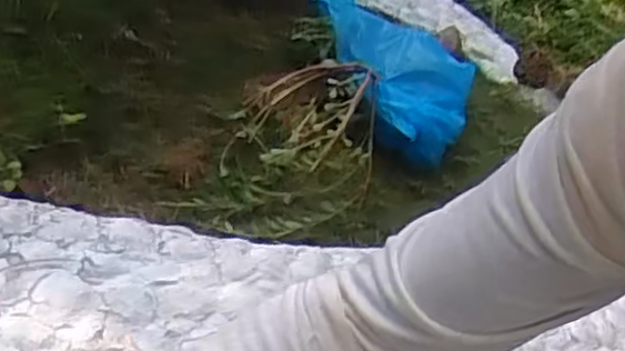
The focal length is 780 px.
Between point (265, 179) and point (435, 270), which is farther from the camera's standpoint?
point (265, 179)

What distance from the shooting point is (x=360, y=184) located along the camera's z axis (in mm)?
953

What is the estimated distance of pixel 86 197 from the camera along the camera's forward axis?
86.2 centimetres

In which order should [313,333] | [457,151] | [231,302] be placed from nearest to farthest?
[313,333], [231,302], [457,151]

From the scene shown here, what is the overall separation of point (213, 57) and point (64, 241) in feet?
1.62

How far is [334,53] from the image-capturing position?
3.373 feet

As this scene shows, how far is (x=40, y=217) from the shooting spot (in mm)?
569

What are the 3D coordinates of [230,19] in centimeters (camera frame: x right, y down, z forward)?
(-10.8, -20.5, 103.1)

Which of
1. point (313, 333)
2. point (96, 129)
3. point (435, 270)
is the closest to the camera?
point (435, 270)

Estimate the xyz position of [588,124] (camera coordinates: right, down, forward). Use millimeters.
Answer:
(104, -19, 291)

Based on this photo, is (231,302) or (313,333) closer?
(313,333)

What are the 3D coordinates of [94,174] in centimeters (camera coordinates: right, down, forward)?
(-24.5, -0.1, 89.3)

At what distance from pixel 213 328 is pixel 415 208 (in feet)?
1.58

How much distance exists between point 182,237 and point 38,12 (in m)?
0.41

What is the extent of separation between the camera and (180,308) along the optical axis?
1.884 feet

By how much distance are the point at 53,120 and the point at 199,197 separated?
180 millimetres

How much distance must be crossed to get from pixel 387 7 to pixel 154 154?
1.338 ft

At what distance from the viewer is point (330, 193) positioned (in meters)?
0.93

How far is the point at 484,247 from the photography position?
335 millimetres

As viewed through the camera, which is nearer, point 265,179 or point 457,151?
point 265,179

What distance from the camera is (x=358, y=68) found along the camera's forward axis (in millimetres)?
969

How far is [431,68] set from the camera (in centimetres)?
100.9

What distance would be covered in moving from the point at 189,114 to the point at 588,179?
0.75 meters
